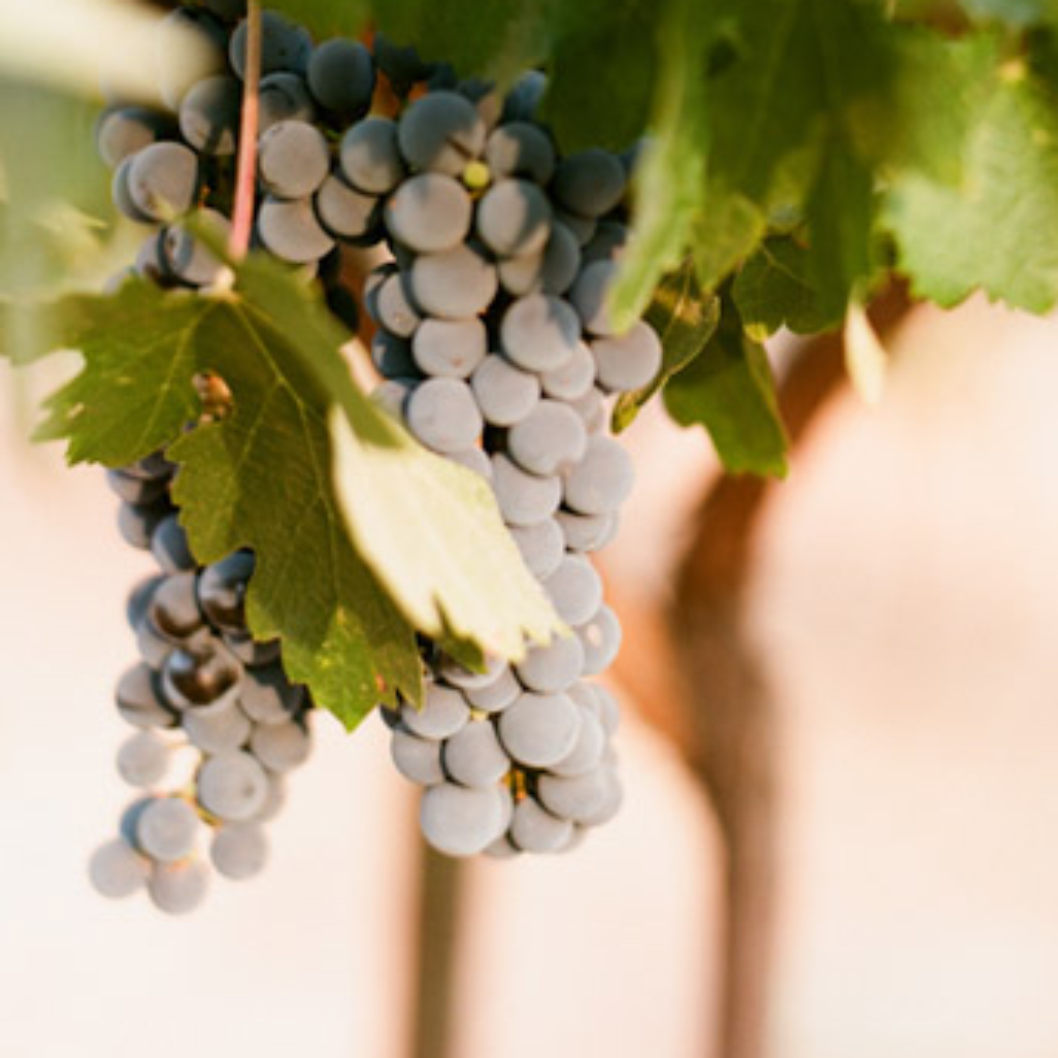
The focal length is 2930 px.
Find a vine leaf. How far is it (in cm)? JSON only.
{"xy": [289, 481], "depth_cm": 64.9}
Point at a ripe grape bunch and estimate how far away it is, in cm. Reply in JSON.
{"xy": [447, 375], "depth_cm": 64.8}
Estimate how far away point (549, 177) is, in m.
0.641
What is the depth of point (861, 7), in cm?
54.7
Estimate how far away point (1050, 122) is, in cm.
60.0
